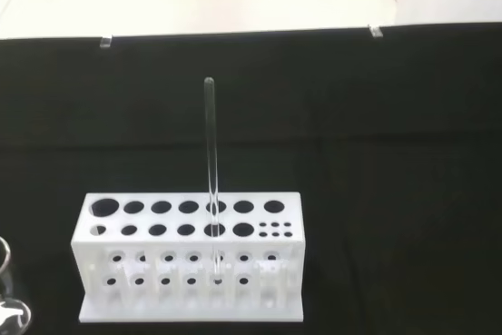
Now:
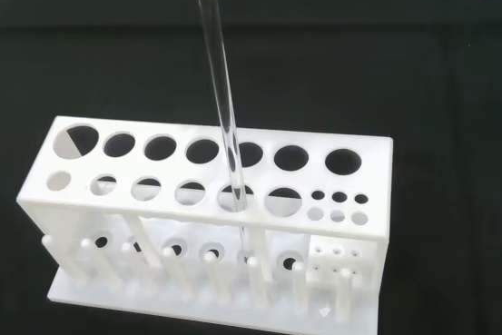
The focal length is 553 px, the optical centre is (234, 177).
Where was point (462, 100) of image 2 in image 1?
[335, 180]
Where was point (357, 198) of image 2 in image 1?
[285, 224]
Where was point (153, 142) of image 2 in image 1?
[155, 204]
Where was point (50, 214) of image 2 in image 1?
[92, 253]
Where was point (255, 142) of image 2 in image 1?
[220, 200]
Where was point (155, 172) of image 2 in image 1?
[161, 220]
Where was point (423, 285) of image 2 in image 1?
[326, 285]
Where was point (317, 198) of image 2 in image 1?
[262, 226]
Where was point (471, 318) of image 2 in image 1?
[356, 300]
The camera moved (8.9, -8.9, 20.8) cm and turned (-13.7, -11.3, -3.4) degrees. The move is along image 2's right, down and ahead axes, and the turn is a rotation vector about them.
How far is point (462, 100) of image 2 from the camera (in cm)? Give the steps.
In image 1: (335, 180)
Lens distortion: small
With the camera's turn undone = (335, 180) rotated by (13.7, 11.3, 3.4) degrees = (462, 51)
Shift in y = 51 - 100 = -49 px
Pixels from centre = 51 - 177 = -126 px
Depth = (focal length * move down - pixels from centre * move ahead) / shift = (553 * (-8.9) - (-126) * 20.8) / (-49) = (-4921.7 - (-2620.8)) / (-49) = -2300.9 / (-49) = 47.0 cm
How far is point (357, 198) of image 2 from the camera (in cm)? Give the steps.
In image 1: (285, 224)
Lens distortion: small
With the camera's turn undone = (285, 224) rotated by (13.7, 11.3, 3.4) degrees = (401, 96)
Shift in y = 96 - 198 = -102 px
Pixels from centre = 96 - 177 = -81 px
Depth = (focal length * move down - pixels from centre * move ahead) / shift = (553 * (-8.9) - (-81) * 20.8) / (-102) = (-4921.7 - (-1684.8)) / (-102) = -3236.9 / (-102) = 31.7 cm
